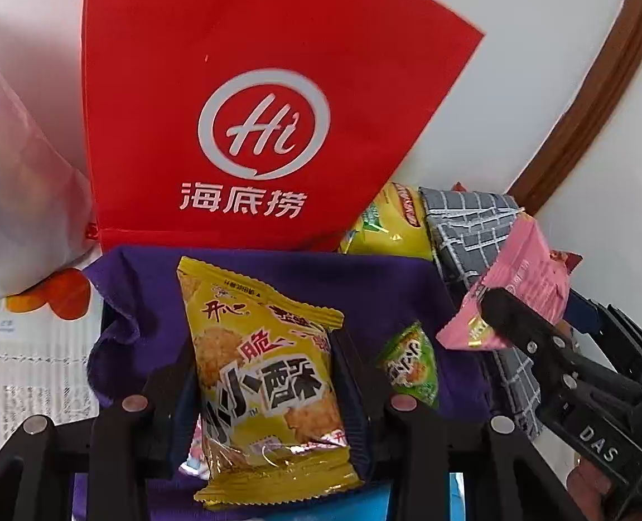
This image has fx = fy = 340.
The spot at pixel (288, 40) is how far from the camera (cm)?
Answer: It's 15.5 centimetres away.
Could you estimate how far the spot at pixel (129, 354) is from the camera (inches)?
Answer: About 8.5 inches from the camera.
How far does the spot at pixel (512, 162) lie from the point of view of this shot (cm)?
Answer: Around 54.9 centimetres.
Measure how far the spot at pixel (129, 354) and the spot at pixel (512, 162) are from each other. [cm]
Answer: Around 65.1 centimetres, point to point.
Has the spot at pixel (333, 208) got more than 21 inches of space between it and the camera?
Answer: No.
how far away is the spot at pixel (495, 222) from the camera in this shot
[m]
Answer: The depth is 0.464 metres.
